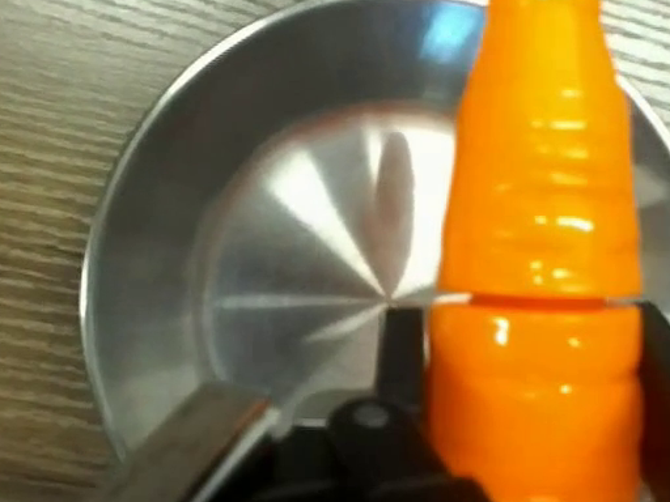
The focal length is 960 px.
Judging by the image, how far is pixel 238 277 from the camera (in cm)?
23.0

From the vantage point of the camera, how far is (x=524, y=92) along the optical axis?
14.6cm

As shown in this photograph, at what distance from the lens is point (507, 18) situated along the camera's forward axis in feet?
0.495

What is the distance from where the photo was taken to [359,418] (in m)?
0.124

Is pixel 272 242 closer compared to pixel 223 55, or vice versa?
pixel 223 55

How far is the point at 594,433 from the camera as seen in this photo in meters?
0.140

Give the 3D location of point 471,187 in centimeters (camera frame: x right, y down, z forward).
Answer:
(2.1, -1.0, 14.8)

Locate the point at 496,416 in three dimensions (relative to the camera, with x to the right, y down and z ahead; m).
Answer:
(0.021, 0.022, 0.125)

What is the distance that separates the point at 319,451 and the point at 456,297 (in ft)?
0.130

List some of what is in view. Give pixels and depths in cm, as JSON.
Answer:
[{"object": "carrot", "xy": [541, 203], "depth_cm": 14.2}, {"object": "pan", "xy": [292, 283], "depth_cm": 23.2}]

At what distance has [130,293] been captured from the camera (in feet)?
0.689

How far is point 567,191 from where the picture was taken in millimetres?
142

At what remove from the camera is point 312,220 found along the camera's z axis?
0.232 m

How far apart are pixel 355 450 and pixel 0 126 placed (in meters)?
0.150

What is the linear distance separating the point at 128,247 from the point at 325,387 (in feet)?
0.193

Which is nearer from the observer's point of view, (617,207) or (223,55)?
(617,207)

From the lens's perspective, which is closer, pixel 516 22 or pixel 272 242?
pixel 516 22

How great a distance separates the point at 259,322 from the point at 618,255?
0.107 metres
